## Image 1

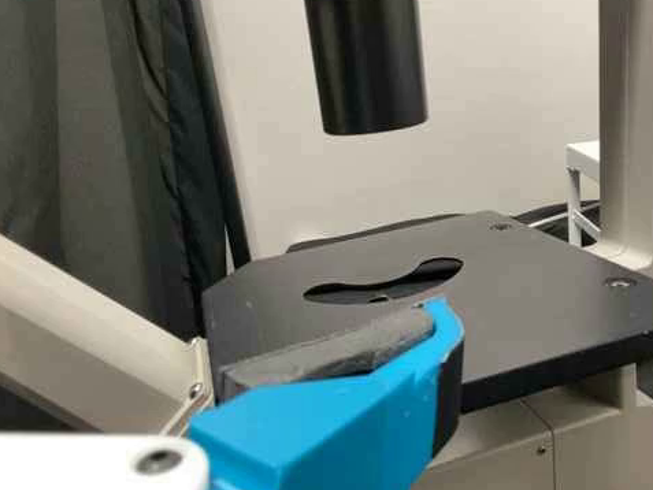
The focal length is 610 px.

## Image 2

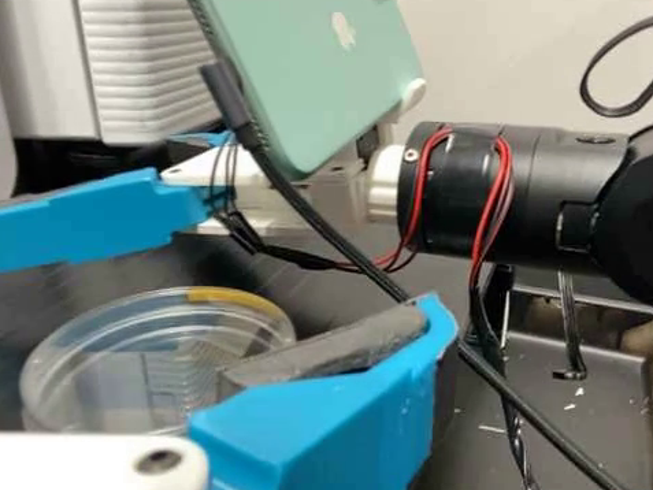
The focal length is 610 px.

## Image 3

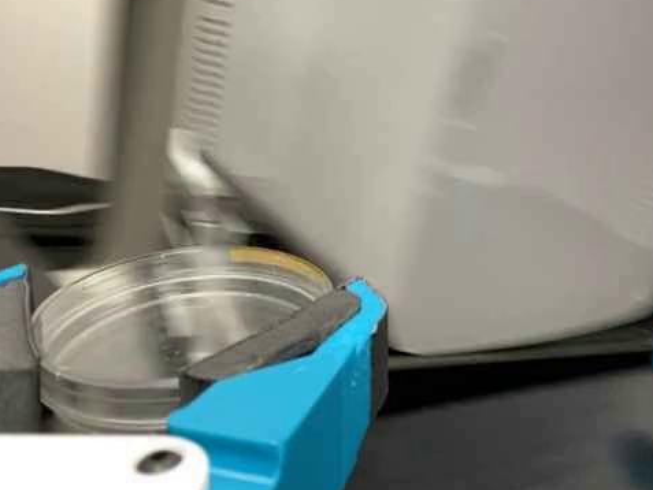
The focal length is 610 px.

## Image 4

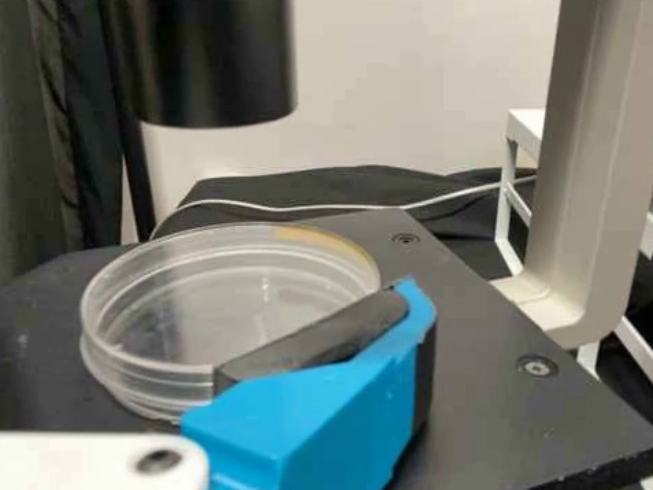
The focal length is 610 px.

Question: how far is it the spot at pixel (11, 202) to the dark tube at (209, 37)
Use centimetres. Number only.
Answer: 81.9

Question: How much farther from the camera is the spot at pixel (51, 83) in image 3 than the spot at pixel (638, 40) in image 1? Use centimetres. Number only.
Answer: 61.4

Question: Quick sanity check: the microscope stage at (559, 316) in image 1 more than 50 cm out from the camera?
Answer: no

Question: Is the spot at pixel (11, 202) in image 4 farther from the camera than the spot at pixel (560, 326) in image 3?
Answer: yes

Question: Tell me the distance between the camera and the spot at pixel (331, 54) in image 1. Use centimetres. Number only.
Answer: 23.5

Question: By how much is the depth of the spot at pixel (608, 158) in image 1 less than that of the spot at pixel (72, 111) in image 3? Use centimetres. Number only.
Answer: 60.1

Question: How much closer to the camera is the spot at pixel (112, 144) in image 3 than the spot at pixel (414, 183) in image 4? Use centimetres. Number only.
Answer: 54.9

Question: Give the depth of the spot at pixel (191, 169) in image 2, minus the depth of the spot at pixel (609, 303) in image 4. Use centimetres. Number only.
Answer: 5.3

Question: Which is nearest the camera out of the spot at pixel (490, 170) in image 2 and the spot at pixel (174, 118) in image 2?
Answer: spot at pixel (490, 170) in image 2

